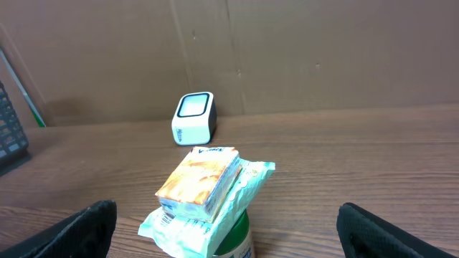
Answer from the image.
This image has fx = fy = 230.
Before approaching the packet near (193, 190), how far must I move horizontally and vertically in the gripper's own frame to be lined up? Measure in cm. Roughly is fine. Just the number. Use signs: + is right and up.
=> (-3, -6)
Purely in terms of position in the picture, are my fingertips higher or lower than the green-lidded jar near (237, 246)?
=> higher
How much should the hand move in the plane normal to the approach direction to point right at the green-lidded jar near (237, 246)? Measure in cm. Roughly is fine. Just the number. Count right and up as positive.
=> (1, -12)
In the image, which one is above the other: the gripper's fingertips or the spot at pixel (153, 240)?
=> the gripper's fingertips
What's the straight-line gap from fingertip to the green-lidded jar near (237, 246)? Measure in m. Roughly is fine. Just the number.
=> 0.14
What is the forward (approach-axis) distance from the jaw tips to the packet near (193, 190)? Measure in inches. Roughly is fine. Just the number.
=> 3
